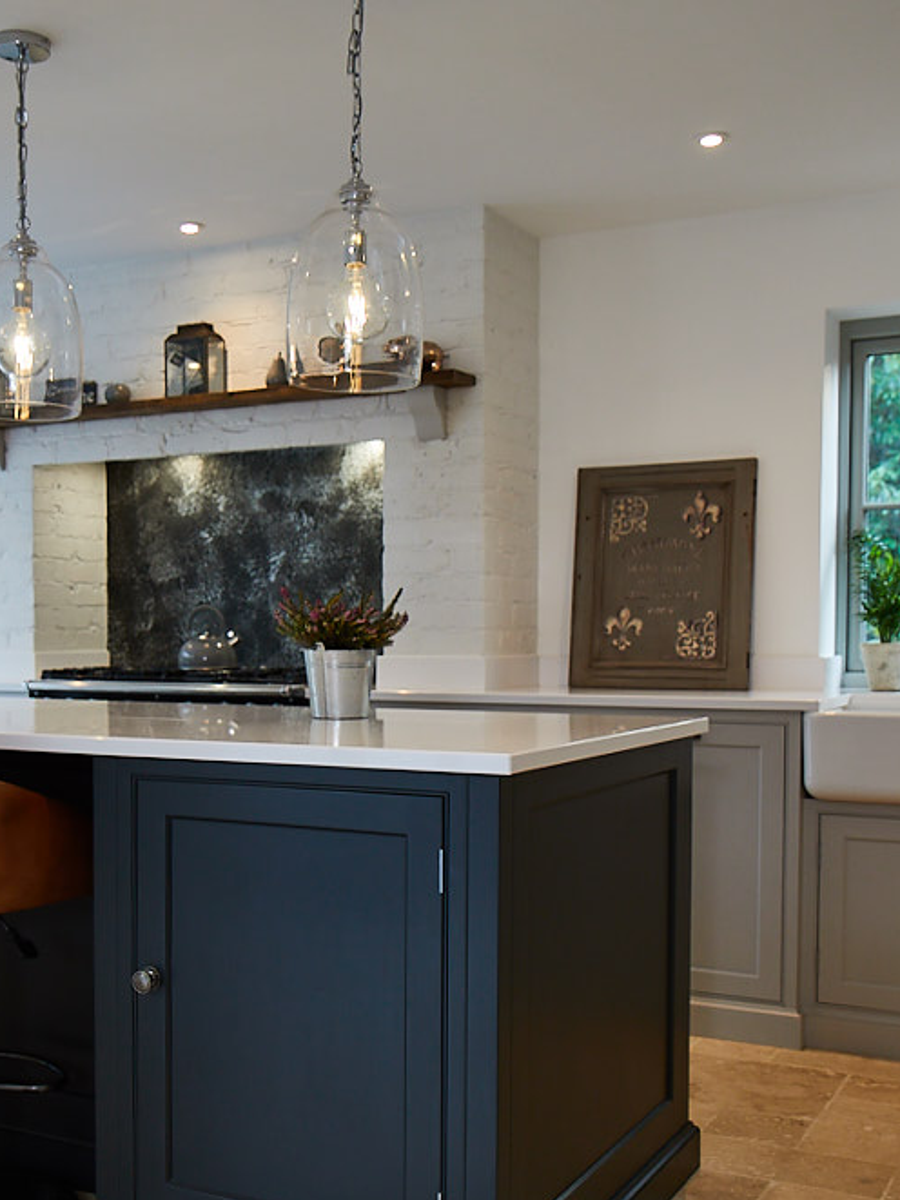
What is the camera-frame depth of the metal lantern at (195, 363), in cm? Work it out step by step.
Edges: (195, 322), (194, 395)
Actual size across the line of sight ≈ 25.6 cm
Size in the image = √((195 − 194)² + (395 − 322)²) = 73 px
Focal length ≈ 1390 px
Depth = focal length × actual size ÷ size in the image = 1390 × 25.6 ÷ 73 = 487.5 cm
